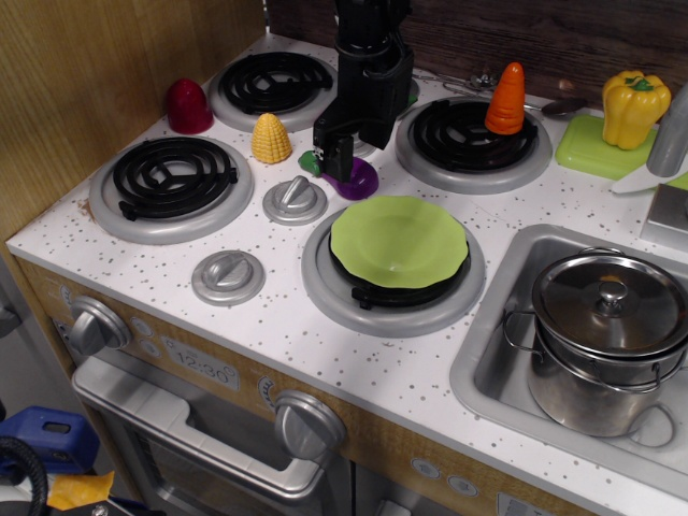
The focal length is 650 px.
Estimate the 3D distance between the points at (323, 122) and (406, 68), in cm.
6.9
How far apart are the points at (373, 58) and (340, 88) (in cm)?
4.3
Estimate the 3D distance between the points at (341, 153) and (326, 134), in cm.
2.0
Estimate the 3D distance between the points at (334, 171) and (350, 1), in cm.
13.4
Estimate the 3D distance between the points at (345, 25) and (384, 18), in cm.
2.6
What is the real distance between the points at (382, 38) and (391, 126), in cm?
9.8
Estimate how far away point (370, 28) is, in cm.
43.0
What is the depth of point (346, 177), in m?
0.508
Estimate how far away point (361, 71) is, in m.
0.452
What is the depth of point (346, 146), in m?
0.479
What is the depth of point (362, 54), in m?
0.440
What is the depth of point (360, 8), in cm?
42.3
